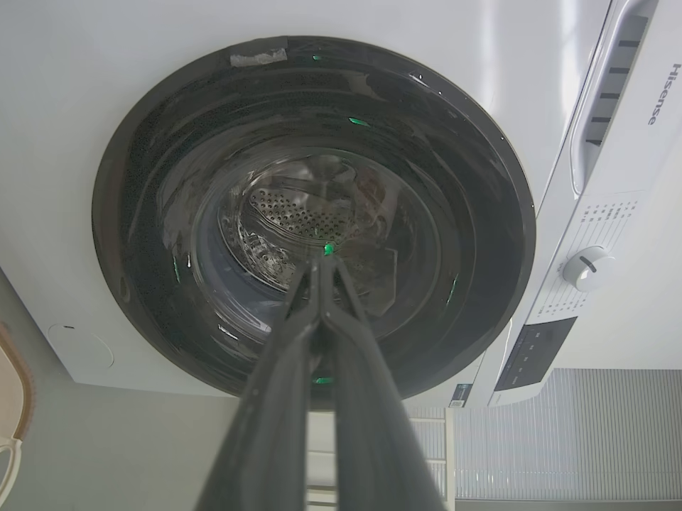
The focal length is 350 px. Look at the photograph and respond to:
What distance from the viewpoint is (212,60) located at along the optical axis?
0.293 metres

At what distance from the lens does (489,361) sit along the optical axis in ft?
1.836

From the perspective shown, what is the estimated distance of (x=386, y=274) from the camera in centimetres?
47.7

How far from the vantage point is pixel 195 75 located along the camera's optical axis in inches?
11.72

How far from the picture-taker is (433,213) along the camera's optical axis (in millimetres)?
384

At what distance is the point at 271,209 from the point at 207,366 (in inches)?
9.71

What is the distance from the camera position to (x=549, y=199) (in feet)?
1.303

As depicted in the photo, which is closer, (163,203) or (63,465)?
(163,203)

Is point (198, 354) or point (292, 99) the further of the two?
point (198, 354)

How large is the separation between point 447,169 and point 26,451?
73.8 cm

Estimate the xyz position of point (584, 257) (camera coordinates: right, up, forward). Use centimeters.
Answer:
(31.2, -0.3, 45.3)

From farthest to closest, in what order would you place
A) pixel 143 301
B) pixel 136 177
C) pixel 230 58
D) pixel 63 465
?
pixel 63 465
pixel 143 301
pixel 136 177
pixel 230 58

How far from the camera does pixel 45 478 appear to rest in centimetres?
55.0

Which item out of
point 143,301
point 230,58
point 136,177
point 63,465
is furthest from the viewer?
point 63,465

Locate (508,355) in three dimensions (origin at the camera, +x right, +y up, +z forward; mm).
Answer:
(264, -158, 562)

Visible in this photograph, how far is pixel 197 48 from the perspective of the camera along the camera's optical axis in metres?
0.305

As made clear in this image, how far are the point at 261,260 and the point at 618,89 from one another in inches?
17.38

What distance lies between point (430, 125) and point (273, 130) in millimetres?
147

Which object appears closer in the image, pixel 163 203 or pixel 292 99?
pixel 292 99

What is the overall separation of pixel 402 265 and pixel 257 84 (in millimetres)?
280

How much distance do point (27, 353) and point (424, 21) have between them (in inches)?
27.50

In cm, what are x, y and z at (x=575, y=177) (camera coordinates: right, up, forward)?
(25.4, 8.5, 38.0)

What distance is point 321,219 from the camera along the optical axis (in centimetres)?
45.0
